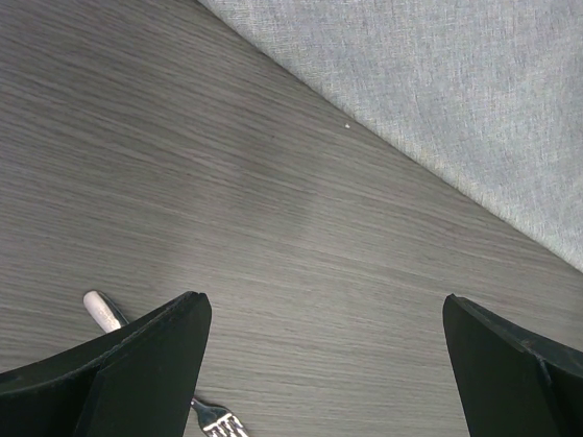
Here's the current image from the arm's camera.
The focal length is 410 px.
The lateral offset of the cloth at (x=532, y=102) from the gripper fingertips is 0.153 m to the right.
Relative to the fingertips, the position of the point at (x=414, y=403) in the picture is lower.
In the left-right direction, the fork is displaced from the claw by 0.079 m to the left.
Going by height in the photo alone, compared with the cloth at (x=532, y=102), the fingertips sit lower.
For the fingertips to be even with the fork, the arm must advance 0.010 m.
